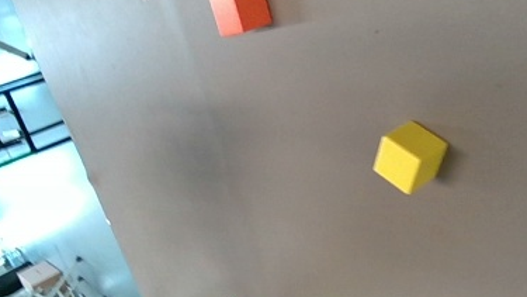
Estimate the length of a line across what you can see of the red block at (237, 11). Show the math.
Actual size ≈ 6.5 cm
Edges: (216, 18), (266, 3)
Size in pixels = √((266 - 216)² + (18 - 3)²) = 52 px
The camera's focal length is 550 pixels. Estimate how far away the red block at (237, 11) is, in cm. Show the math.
Distance from the camera = focal length × actual size / size in pixels = 550 × 6.5 / 52 = 68.8 cm
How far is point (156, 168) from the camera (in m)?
1.179
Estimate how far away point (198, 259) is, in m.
1.227
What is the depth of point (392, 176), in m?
0.580
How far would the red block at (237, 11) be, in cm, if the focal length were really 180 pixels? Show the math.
Distance from the camera = focal length × actual size / size in pixels = 180 × 6.5 / 52 = 22.5 cm
